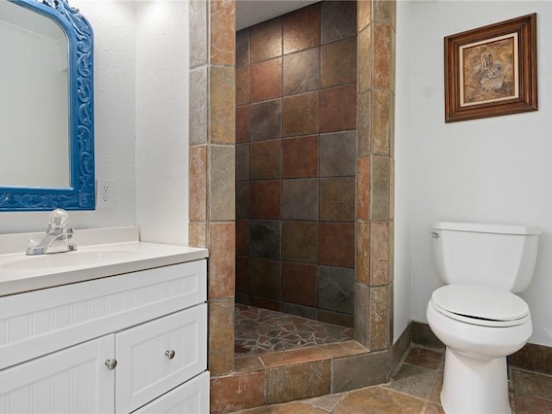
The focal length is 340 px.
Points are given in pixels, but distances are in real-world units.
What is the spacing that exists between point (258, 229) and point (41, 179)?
1.66 meters

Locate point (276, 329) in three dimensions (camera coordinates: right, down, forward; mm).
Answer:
(4, 815, 2277)

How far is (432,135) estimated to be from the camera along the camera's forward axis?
86.0 inches

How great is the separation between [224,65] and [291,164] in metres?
1.26

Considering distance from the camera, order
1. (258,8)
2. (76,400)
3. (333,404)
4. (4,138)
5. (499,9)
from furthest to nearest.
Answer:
(258,8)
(499,9)
(333,404)
(4,138)
(76,400)

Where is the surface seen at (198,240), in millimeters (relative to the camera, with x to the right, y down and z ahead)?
(-333, 144, 1481)

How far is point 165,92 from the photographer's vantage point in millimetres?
1627

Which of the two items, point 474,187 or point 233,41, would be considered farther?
point 474,187

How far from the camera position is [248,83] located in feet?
9.39

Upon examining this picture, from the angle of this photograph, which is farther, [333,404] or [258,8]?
[258,8]

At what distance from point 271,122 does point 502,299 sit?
193cm

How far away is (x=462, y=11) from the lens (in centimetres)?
208

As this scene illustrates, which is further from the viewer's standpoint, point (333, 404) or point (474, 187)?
point (474, 187)

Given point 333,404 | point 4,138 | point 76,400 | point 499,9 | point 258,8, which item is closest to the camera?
point 76,400

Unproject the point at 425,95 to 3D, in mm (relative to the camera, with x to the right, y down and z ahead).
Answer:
(962, -718, 2207)

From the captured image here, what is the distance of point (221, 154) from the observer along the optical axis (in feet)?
4.82

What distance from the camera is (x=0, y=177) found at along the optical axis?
52.1 inches

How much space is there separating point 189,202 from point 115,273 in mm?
499

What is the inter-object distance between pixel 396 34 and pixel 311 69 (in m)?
0.77

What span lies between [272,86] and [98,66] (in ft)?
4.58

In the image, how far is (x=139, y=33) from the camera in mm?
1736

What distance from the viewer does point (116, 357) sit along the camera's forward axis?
1.10 meters

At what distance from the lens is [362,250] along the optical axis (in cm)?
179
